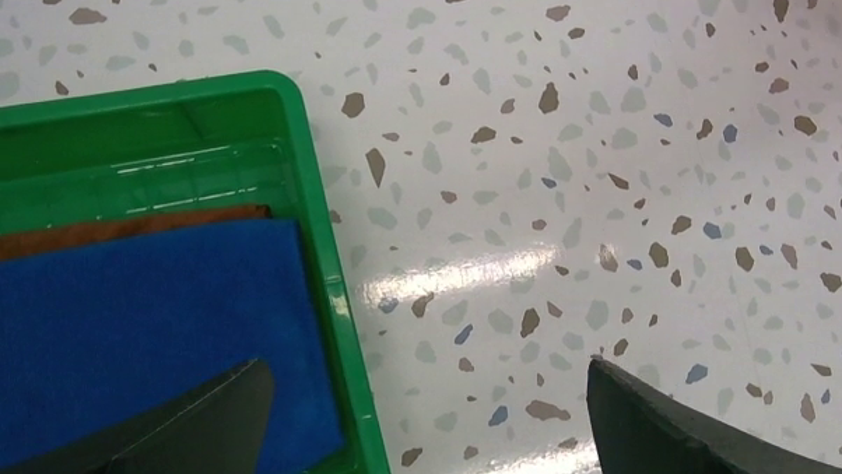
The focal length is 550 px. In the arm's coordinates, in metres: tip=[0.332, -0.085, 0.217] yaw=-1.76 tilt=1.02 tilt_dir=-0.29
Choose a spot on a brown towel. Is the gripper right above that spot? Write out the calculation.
Brown towel: at (25, 243)
Spot straight below the gripper: (388, 371)
Offset right in the image ≈ -0.203 m
Offset up in the image ≈ 0.070 m
Image right, in the arm's axes = (cos(yaw), sin(yaw)) = (cos(-1.76), sin(-1.76)) = (-0.188, -0.982)
Image up, in the arm's axes = (-sin(yaw), cos(yaw)) = (0.982, -0.188)
Move = offset right × image right + offset up × image up = -0.203 × (-0.188, -0.982) + 0.070 × (0.982, -0.188) = (0.107, 0.186) m
Goal = tip + move = (0.332, -0.085) + (0.107, 0.186) = (0.439, 0.101) m
Distance to move = √(0.107² + 0.186²) = 0.215 m
Lined up (within 0.02 m)? 0.215 ≥ 0.02, so no
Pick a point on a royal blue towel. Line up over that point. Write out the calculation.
Royal blue towel: at (116, 325)
Spot straight below the gripper: (388, 371)
Offset right in the image ≈ -0.147 m
Offset up in the image ≈ 0.025 m
Image right, in the arm's axes = (cos(yaw), sin(yaw)) = (cos(-1.76), sin(-1.76)) = (-0.188, -0.982)
Image up, in the arm's axes = (-sin(yaw), cos(yaw)) = (0.982, -0.188)
Move = offset right × image right + offset up × image up = -0.147 × (-0.188, -0.982) + 0.025 × (0.982, -0.188) = (0.052, 0.140) m
Goal = tip + move = (0.332, -0.085) + (0.052, 0.140) = (0.384, 0.055) m
Distance to move = √(0.052² + 0.140²) = 0.149 m
Lined up already (within 0.02 m)? 0.149 ≥ 0.02, so no
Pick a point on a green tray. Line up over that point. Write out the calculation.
Green tray: at (216, 141)
Spot straight below the gripper: (388, 371)
Offset right in the image ≈ -0.109 m
Offset up in the image ≈ 0.141 m
Image right, in the arm's axes = (cos(yaw), sin(yaw)) = (cos(-1.76), sin(-1.76)) = (-0.188, -0.982)
Image up, in the arm's axes = (-sin(yaw), cos(yaw)) = (0.982, -0.188)
Move = offset right × image right + offset up × image up = -0.109 × (-0.188, -0.982) + 0.141 × (0.982, -0.188) = (0.159, 0.081) m
Goal = tip + move = (0.332, -0.085) + (0.159, 0.081) = (0.491, -0.004) m
Distance to move = √(0.159² + 0.081²) = 0.178 m
Lined up already (within 0.02 m)? 0.178 ≥ 0.02, so no
